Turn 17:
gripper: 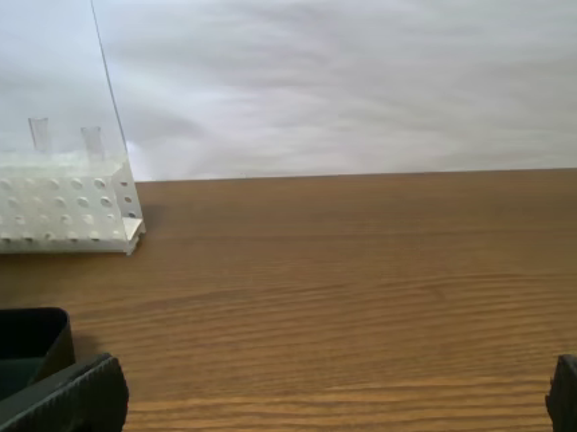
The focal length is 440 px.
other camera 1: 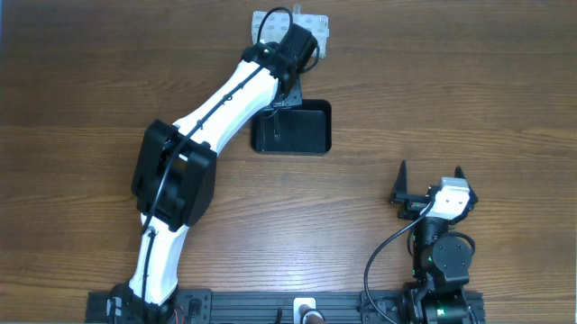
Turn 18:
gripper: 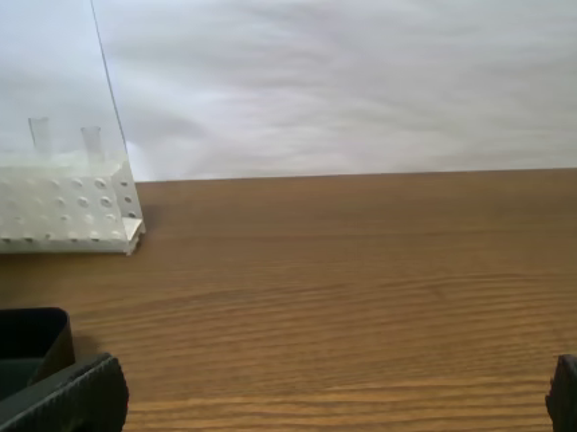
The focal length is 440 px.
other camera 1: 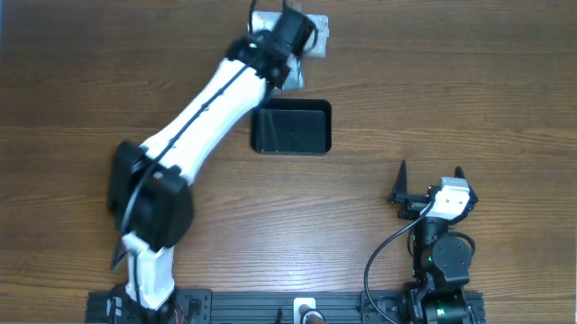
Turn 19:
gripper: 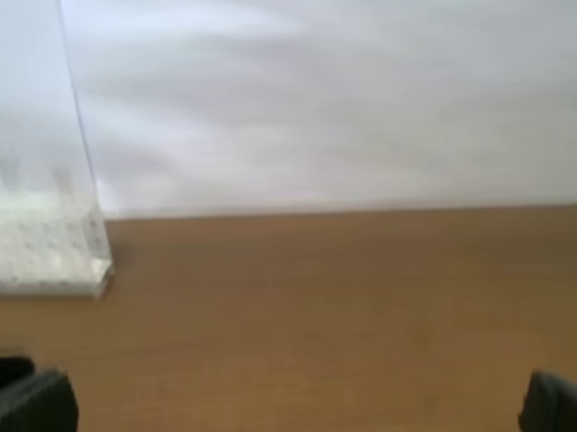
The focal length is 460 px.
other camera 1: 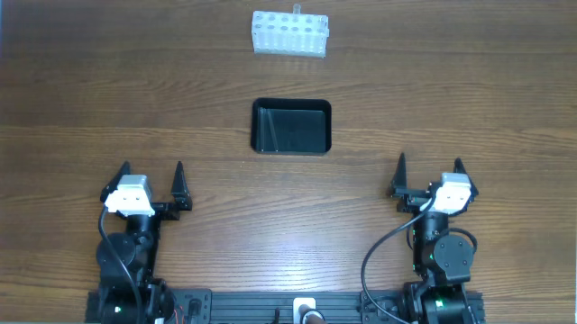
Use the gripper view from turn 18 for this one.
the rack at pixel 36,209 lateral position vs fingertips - 31 cm to the left
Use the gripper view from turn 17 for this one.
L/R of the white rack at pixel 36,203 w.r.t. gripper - left
